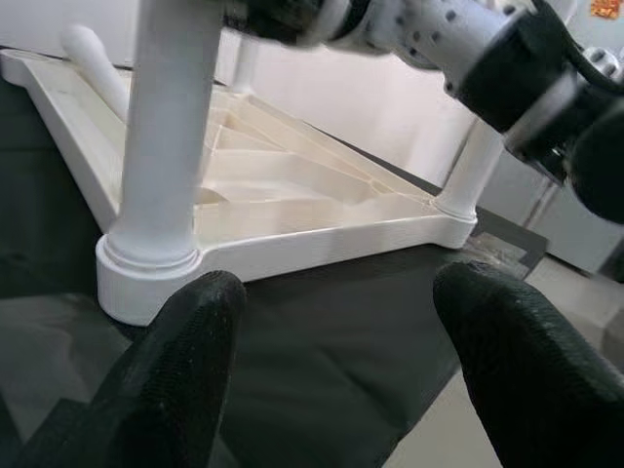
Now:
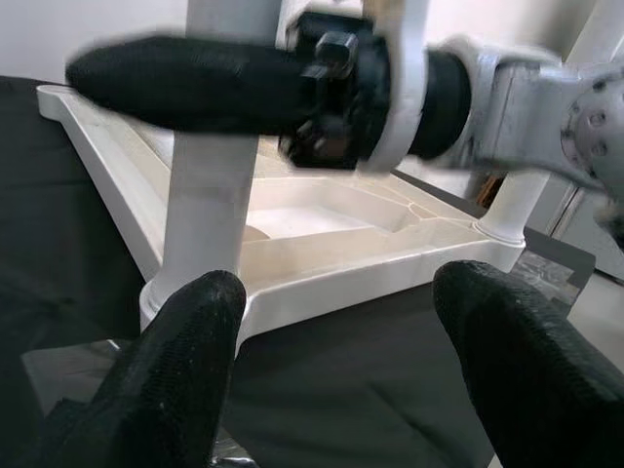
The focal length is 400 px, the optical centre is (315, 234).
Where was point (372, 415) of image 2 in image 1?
[317, 365]
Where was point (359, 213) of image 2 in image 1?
[321, 186]
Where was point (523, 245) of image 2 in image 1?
[474, 221]
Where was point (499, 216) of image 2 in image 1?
[454, 194]
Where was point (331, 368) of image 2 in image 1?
[281, 323]
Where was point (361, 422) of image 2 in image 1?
[305, 371]
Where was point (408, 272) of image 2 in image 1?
[362, 241]
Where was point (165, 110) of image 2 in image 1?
moved
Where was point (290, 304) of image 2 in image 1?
[244, 264]
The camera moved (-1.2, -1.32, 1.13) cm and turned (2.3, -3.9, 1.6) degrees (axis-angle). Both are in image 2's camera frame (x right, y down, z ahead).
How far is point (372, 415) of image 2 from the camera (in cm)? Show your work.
In image 1: (317, 365)
Lens distortion: small
Corrected for the turn = (317, 365) rotated by (-2.3, 3.9, -1.6) degrees = (348, 383)
Parallax in y = 383 - 415 = -32 px
Pixels from centre = 383 - 234 = 149 px
Depth = (focal length * move down - pixels from centre * move ahead) / parallax = (400 * (-1.32) - 149 * 1.13) / (-32) = (-528 - 168.37) / (-32) = -696.37 / (-32) = 21.8 cm
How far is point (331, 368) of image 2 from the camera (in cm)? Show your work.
In image 1: (281, 323)
Lens distortion: small
Corrected for the turn = (281, 323) rotated by (-2.3, 3.9, -1.6) degrees = (311, 340)
Parallax in y = 340 - 368 = -28 px
Pixels from centre = 340 - 234 = 106 px
Depth = (focal length * move down - pixels from centre * move ahead) / parallax = (400 * (-1.32) - 106 * 1.13) / (-28) = (-528 - 119.78) / (-28) = -647.78 / (-28) = 23.1 cm
